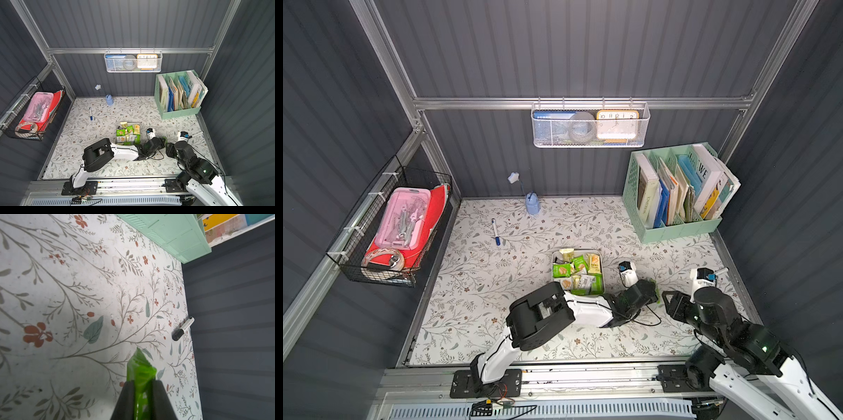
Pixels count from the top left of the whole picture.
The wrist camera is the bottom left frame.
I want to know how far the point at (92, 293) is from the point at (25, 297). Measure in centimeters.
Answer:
5.9 cm.
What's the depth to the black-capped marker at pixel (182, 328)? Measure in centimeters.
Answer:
31.0 cm.
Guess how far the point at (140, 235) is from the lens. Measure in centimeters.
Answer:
24.7 cm.
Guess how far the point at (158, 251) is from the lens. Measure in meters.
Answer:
0.303 m.
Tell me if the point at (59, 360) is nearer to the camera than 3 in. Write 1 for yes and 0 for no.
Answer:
0
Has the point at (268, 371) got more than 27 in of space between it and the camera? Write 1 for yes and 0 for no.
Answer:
0
